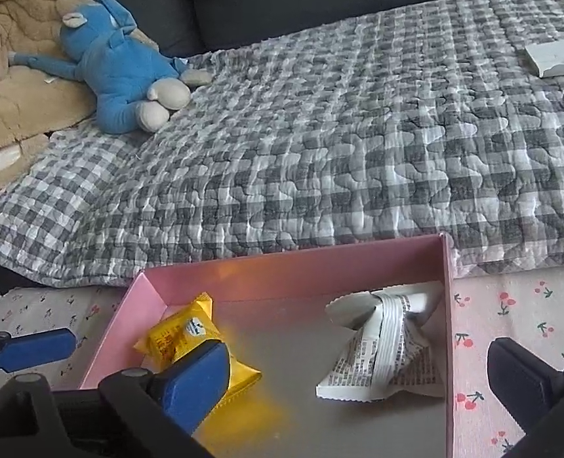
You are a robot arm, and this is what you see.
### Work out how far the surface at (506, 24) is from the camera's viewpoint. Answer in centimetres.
50.1 cm.

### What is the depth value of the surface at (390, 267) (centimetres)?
32.7 cm.

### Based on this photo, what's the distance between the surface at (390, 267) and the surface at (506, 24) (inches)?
14.7 in.

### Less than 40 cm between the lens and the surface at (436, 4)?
Nope.

